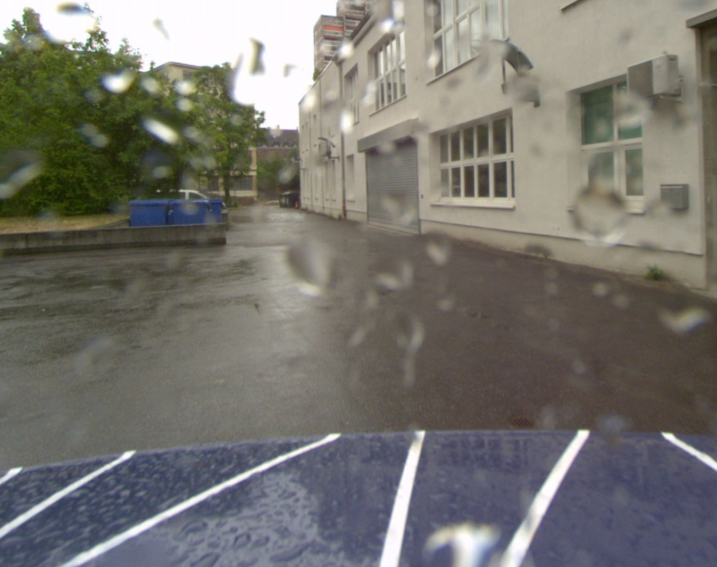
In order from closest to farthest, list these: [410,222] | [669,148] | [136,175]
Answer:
[669,148]
[410,222]
[136,175]

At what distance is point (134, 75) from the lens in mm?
20147

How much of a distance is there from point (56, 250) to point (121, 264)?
1772 millimetres

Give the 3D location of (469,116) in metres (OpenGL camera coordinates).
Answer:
(2.80, 4.12, -11.38)

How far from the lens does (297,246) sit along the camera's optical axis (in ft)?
45.9

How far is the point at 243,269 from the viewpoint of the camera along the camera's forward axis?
11022 millimetres

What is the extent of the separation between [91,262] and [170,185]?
12.9 m

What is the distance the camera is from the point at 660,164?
6122 mm

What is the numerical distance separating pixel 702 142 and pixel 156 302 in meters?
8.29

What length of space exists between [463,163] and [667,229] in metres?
7.18

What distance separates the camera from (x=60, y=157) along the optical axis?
19293 mm

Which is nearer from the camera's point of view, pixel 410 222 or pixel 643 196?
pixel 643 196

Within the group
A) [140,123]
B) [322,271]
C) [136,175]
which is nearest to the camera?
[322,271]

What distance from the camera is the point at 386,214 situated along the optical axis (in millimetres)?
18906

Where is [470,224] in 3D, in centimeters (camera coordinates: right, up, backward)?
(291, 148, -1208)

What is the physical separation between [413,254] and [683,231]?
6.25 m

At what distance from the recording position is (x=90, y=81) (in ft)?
76.5

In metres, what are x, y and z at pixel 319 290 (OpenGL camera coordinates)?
(-0.58, -0.09, -8.33)

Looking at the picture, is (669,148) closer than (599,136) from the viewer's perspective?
Yes

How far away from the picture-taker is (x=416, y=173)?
14.8m

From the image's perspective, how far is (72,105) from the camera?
19030 mm

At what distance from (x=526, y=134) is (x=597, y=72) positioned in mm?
2246
